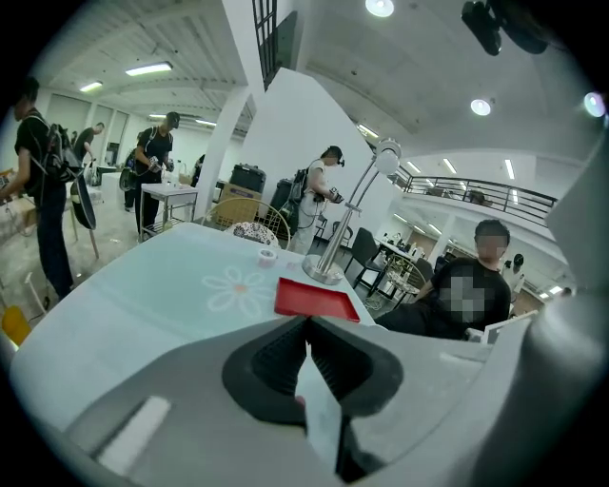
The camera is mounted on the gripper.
camera to the point at (419, 228) distance pls About 15.7 feet.
camera to the point at (348, 177) distance pls About 10.0 feet.
camera to the point at (253, 281) distance pls About 1.0 feet.
